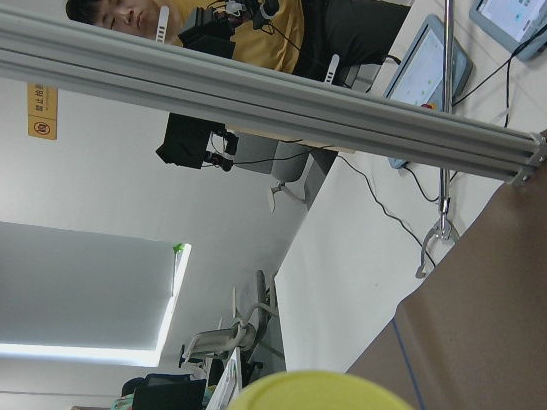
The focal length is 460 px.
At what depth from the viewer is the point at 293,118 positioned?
0.507 m

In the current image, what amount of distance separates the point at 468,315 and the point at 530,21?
48.8cm

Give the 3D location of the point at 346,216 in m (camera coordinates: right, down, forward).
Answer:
(0.214, 0.034, 1.360)

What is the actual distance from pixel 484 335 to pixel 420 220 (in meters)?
0.388

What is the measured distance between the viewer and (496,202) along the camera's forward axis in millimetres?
670

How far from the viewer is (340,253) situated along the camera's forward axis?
136.0 cm

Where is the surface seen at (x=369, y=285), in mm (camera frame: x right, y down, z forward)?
(244, 205, 1180)

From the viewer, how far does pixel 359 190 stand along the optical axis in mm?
1307

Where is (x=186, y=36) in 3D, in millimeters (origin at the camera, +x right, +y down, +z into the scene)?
(-205, -397, 1085)

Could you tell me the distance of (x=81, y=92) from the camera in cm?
45.7

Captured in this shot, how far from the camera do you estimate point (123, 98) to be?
1.535 feet

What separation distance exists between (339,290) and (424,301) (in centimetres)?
55.0

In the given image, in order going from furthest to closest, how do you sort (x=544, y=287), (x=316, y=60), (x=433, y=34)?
1. (x=316, y=60)
2. (x=433, y=34)
3. (x=544, y=287)

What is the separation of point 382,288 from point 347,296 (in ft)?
0.583

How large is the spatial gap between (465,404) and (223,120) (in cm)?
53.5

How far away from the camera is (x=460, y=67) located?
35.91 inches

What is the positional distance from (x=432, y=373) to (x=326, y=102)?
19.68 inches

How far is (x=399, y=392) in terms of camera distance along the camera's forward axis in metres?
0.827

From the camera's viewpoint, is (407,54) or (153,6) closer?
(407,54)

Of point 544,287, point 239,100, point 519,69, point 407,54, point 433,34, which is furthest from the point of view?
point 407,54

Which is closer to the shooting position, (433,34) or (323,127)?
(323,127)

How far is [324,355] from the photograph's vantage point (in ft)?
4.467

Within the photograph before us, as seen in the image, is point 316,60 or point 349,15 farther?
point 316,60
